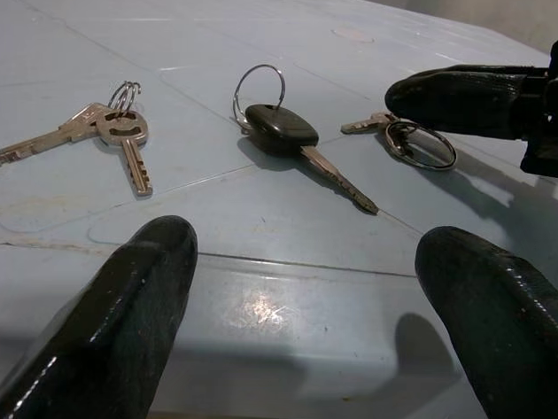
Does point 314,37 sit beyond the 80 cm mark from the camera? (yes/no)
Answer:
No
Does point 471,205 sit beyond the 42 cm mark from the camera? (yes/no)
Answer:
No
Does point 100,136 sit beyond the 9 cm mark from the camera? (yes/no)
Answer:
Yes
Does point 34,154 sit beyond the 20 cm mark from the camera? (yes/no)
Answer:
No
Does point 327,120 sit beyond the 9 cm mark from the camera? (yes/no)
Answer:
Yes
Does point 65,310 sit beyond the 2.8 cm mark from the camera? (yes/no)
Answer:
Yes
